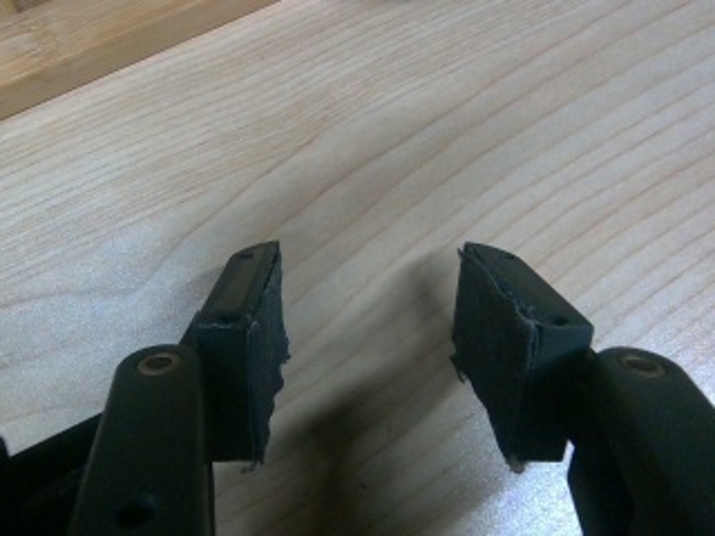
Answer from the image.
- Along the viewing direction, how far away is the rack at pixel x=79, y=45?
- 4.7 inches.
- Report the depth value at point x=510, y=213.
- 4.8 inches.
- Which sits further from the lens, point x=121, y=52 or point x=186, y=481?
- Point x=121, y=52.
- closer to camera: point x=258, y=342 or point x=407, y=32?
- Point x=258, y=342.
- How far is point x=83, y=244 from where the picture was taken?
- 4.5 inches.
